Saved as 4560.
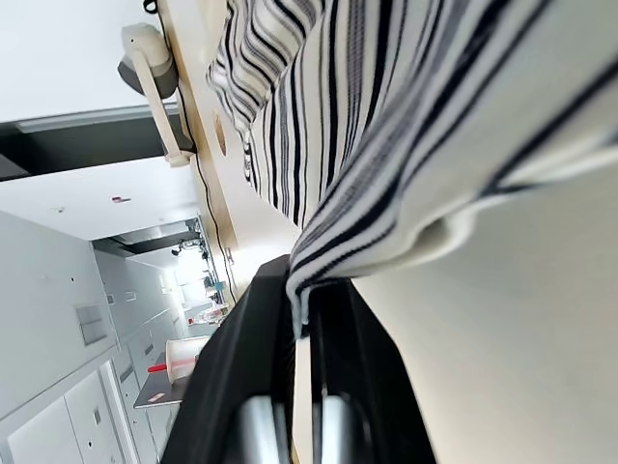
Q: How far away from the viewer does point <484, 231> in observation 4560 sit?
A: Point <484, 231> in observation 4560 sits about 0.065 meters away.
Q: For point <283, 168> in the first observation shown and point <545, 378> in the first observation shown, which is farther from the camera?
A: Point <283, 168> in the first observation shown is further away.
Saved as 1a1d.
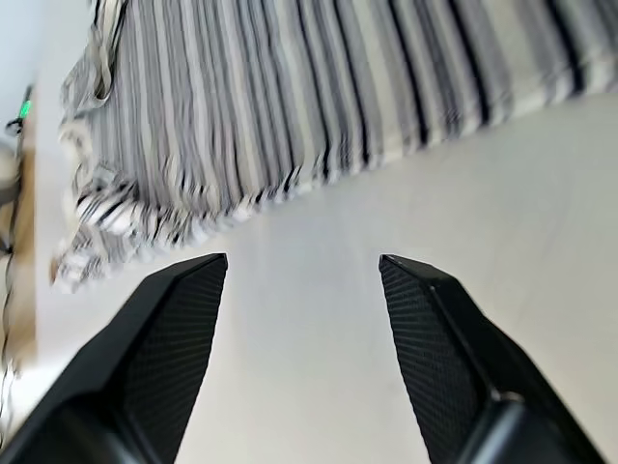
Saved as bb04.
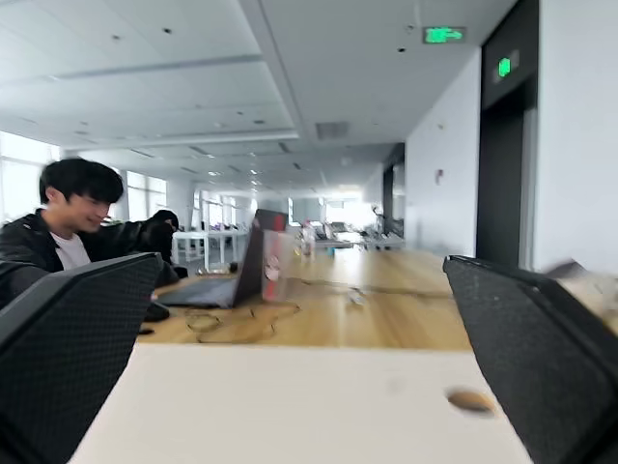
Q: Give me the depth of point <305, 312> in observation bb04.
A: It's 0.638 meters away.
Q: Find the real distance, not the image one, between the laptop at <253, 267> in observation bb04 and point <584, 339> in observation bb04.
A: Looks like 0.703 meters.
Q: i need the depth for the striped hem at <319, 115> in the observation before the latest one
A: I'd say 0.153 meters.
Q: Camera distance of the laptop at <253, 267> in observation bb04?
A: 0.723 meters, roughly.
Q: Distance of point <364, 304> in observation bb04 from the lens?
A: About 0.689 meters.
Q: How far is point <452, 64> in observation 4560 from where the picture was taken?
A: Depth: 0.054 meters.
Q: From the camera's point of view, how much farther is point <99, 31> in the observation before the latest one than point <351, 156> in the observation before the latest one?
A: Roughly 0.198 meters.
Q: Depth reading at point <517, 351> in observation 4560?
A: Somewhere near 0.066 meters.
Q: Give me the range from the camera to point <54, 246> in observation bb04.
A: 0.874 meters.
